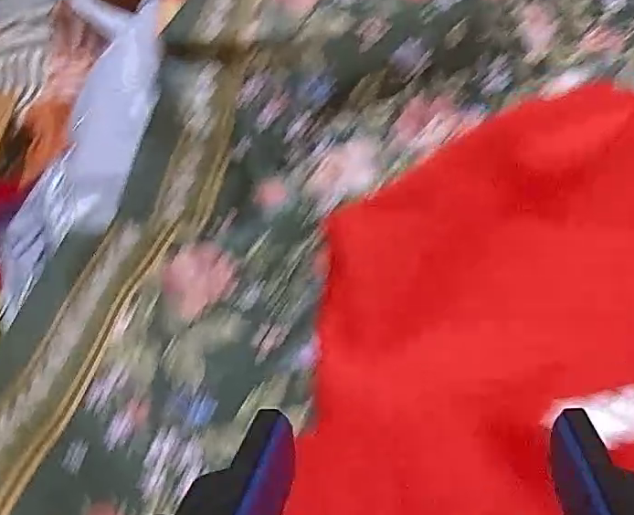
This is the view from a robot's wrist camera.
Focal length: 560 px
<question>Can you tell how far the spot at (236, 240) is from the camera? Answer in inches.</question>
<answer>I'd say 14.3 in.</answer>
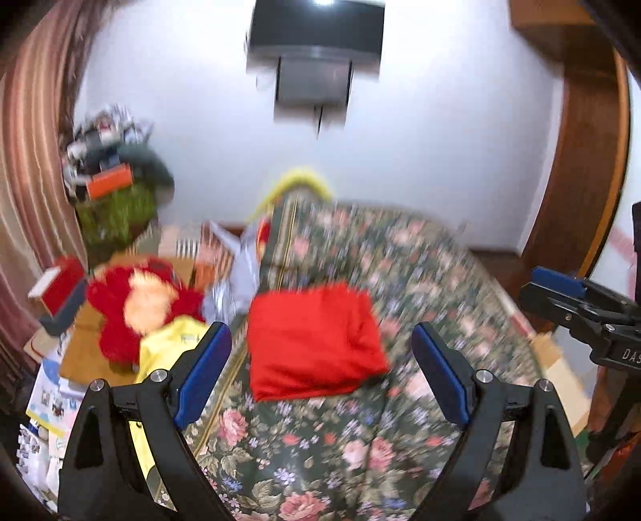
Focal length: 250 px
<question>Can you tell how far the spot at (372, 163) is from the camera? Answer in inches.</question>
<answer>I'd say 56.3 in.</answer>
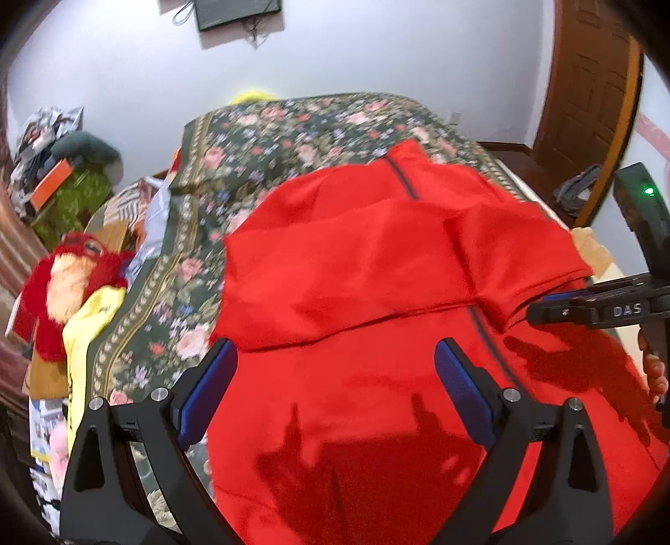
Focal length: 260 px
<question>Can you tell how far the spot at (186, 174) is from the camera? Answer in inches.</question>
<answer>I'd say 16.2 in.</answer>
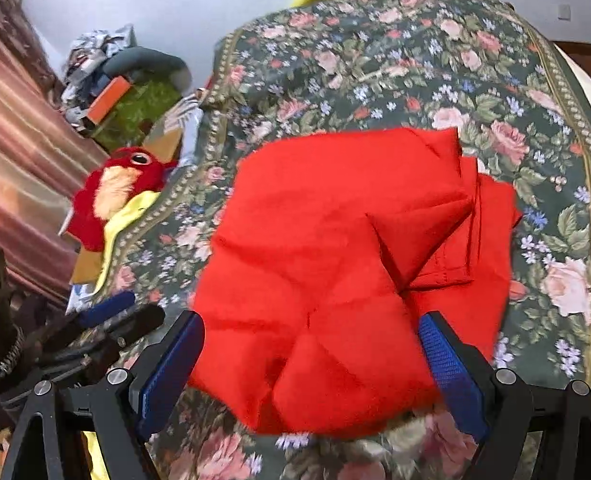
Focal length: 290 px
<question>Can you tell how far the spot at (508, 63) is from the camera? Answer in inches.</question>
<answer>I'd say 12.2 in.</answer>
